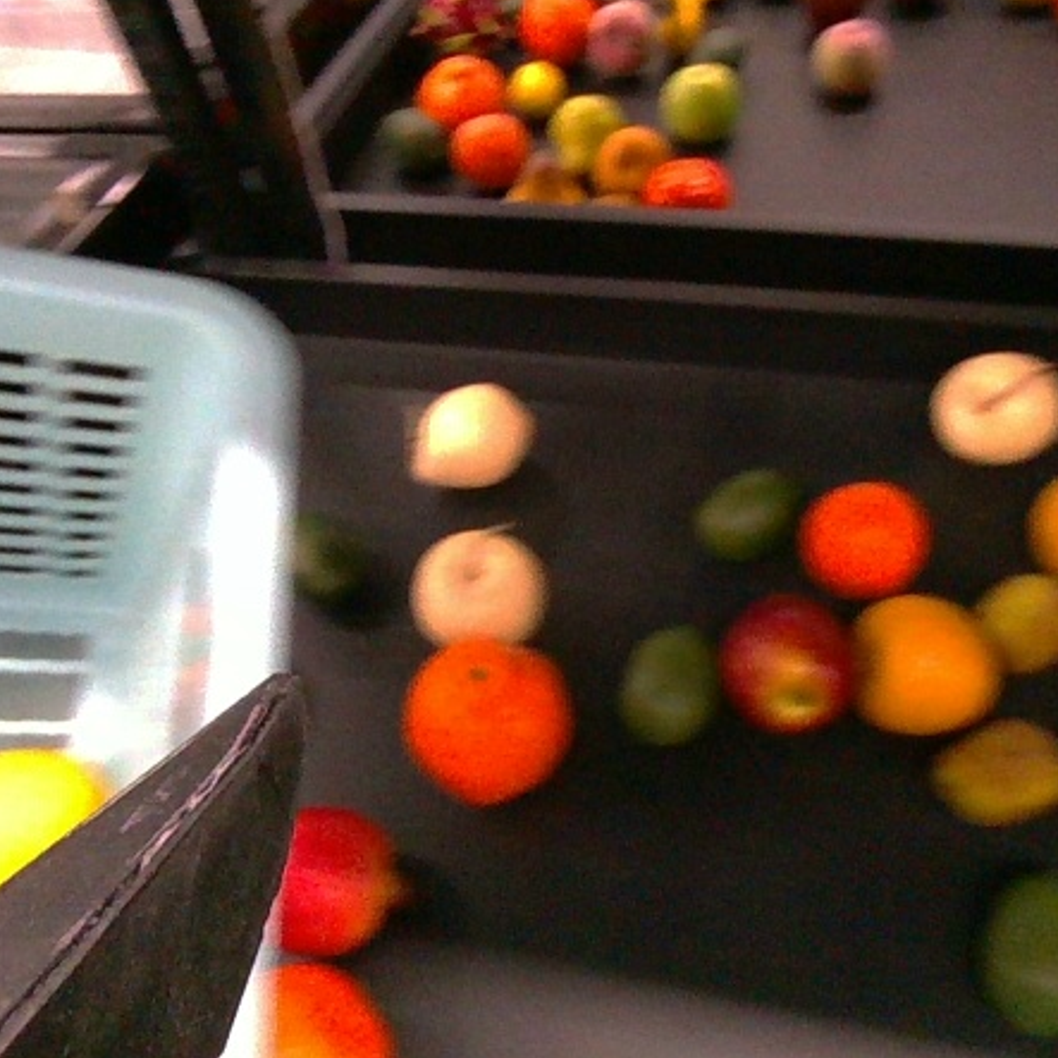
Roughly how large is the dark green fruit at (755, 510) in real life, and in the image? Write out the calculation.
Physical size ≈ 8.5 cm
Opposite edges: (702, 546), (796, 483)
Size in the image = √((796 - 702)² + (546 - 483)²) = 113 px
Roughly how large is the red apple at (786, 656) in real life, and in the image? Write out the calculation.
Physical size ≈ 8.5 cm
Opposite edges: (786, 595), (786, 732)
Size in the image = 732 - 595 = 137 px
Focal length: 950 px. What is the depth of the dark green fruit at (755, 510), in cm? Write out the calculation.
Distance = focal length × physical size / size in the image = 950 × 8.5 / 113 = 71.5 cm
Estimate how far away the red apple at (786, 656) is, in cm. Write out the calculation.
Distance = focal length × physical size / size in the image = 950 × 8.5 / 137 = 58.9 cm
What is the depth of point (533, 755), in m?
0.561
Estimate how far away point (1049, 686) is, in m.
0.637
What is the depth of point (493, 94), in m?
1.131
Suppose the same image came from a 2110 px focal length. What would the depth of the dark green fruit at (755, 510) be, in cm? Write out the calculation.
Distance = focal length × physical size / size in the image = 2110 × 8.5 / 113 = 158.7 cm
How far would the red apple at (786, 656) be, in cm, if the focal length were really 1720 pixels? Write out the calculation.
Distance = focal length × physical size / size in the image = 1720 × 8.5 / 137 = 106.7 cm
